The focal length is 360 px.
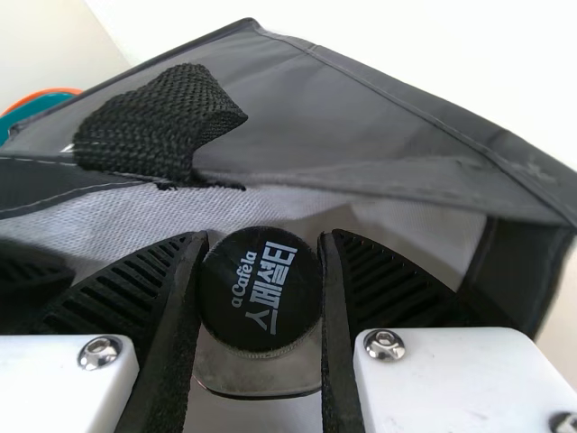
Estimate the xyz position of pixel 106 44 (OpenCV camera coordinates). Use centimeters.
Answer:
(-36.2, -34.0, 69.6)

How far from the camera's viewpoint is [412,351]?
0.062 metres

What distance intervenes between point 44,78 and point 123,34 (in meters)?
0.164

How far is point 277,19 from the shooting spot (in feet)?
1.186

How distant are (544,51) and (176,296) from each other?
271 millimetres

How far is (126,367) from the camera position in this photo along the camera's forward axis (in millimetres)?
60

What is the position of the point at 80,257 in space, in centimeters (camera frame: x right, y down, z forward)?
(-7.0, 1.4, 11.8)

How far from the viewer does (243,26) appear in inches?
15.69

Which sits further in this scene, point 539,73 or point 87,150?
point 539,73

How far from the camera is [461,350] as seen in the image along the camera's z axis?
62mm

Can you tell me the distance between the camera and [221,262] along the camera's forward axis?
10.2 cm

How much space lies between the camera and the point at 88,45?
672 mm

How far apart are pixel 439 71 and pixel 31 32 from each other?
2.200ft

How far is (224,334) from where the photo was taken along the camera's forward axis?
0.329 feet

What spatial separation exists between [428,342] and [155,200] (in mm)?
89

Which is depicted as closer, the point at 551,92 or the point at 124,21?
the point at 551,92

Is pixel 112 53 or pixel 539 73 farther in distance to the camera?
pixel 112 53

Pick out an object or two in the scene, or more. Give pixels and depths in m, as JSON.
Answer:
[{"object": "black-capped bottle", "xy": [260, 294], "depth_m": 0.100}]
